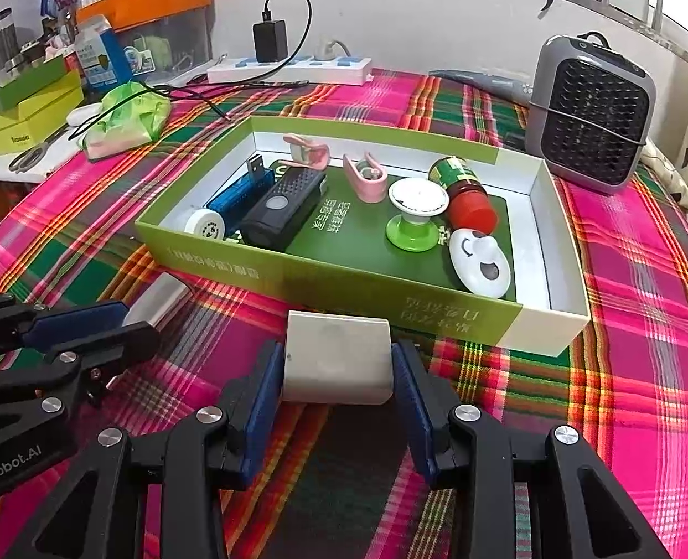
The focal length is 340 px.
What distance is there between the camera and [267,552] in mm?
96

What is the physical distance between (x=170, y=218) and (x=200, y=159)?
48 millimetres

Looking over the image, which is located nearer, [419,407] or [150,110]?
[419,407]

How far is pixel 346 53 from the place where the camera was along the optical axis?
46.9 cm

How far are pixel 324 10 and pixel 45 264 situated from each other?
62.7 cm

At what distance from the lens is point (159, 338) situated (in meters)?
0.136

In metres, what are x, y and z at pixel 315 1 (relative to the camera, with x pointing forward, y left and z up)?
(0.494, 0.051, 0.532)

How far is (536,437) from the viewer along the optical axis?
73mm

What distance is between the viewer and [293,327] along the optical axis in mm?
121

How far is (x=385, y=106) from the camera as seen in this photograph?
0.355m

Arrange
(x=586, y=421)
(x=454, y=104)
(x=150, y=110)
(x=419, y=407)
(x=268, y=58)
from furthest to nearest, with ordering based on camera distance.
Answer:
(x=268, y=58), (x=454, y=104), (x=150, y=110), (x=586, y=421), (x=419, y=407)

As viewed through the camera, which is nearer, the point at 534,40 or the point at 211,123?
the point at 211,123

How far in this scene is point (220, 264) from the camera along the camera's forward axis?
0.543 feet

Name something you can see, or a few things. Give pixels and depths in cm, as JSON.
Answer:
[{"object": "white power strip", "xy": [289, 70], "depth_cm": 40.8}, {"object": "grey fan heater", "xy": [590, 114], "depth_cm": 20.0}, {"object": "white charger block", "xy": [337, 358], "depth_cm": 11.7}, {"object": "black perforated gadget", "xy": [283, 208], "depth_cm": 18.7}, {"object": "red-capped bottle", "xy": [463, 194], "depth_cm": 18.7}, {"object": "green-and-white spool", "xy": [416, 213], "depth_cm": 17.1}]

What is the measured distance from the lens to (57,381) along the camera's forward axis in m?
0.078

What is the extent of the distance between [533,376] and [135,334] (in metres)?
0.182

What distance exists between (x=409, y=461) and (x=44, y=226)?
34.6cm

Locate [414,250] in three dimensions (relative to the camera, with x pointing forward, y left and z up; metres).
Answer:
(0.192, -0.041, 0.016)
